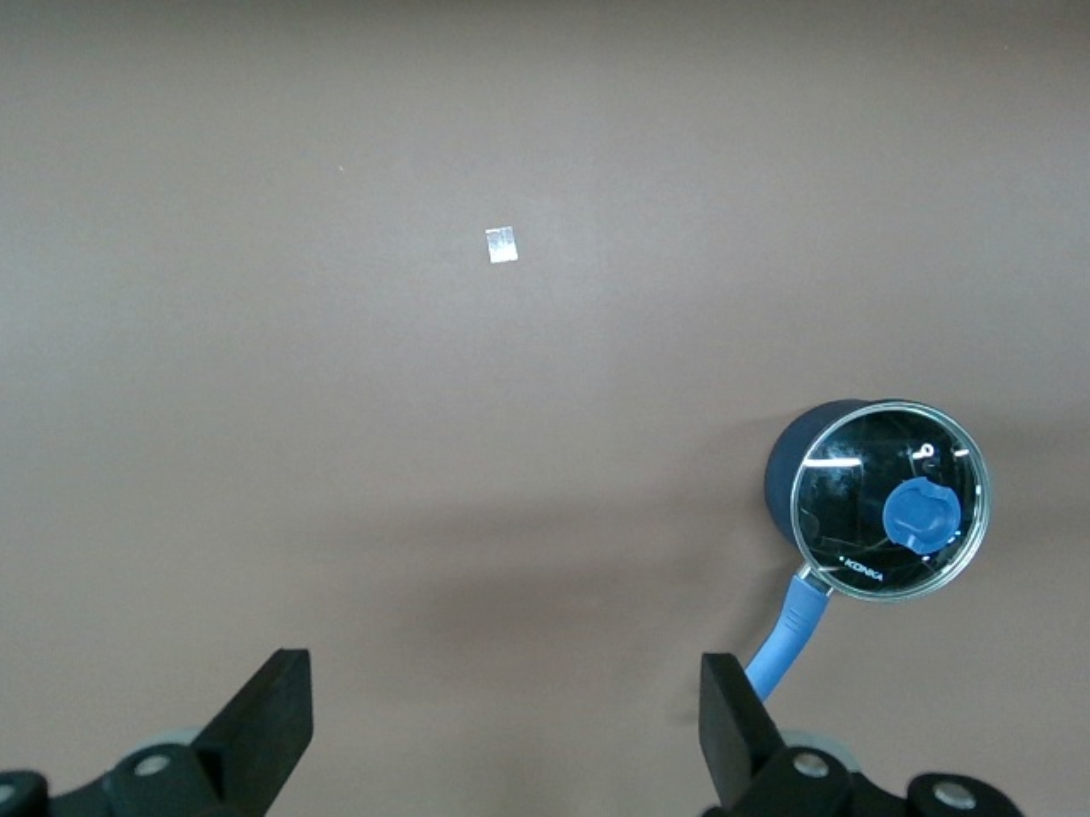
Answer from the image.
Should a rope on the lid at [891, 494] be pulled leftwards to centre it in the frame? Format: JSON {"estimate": "yes"}
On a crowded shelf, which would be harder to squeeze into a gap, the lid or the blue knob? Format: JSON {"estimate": "the lid"}
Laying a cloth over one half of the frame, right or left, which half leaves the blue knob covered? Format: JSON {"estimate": "right"}
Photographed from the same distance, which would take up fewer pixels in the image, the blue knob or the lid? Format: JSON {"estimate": "the blue knob"}
